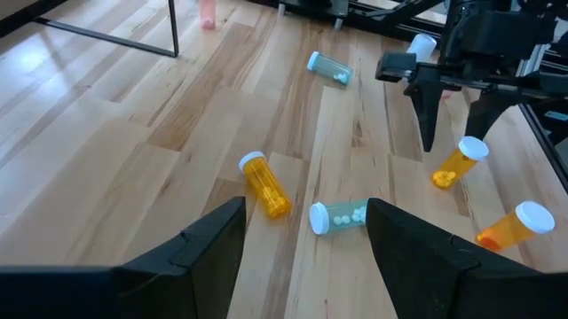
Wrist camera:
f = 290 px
Question: The gripper should point straight at the toppled teal bottle located at (338,215). How far must it move in each in-plane direction?
1: 0.036 m to the left, then 0.078 m down
2: 0.036 m to the right, then 0.078 m up
3: 0.036 m to the left, then 0.078 m up
4: 0.036 m to the right, then 0.078 m down
Answer: 4

Question: Gripper aimed at the toppled orange bottle located at (264,183), within 0.03 m?
1: No
2: Yes
Answer: 1

Question: Given the gripper's current pointing direction, how far ahead of the fingertips is the toppled teal bottle located at (338,215)?
1: 0.231 m
2: 0.129 m
Answer: 2

Question: Is the toppled orange bottle located at (264,183) beyond where the jaws end up after a 0.3 m advance along their pointing direction?
1: Yes
2: No
Answer: 2

